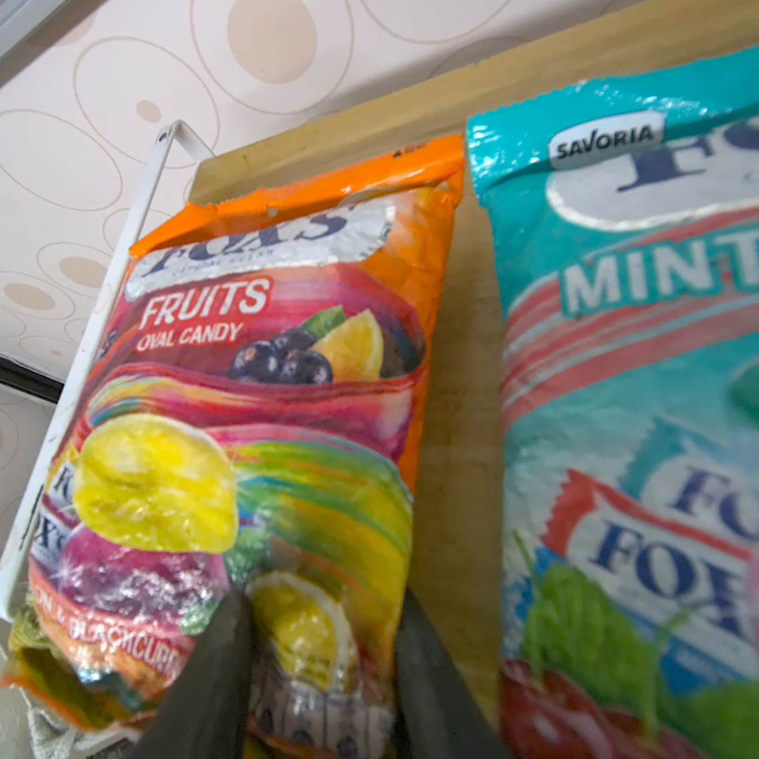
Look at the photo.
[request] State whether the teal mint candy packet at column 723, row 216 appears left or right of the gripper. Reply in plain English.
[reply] To line up with the teal mint candy packet at column 723, row 216, the gripper must shift right.
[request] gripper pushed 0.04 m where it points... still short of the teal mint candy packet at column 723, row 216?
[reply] No
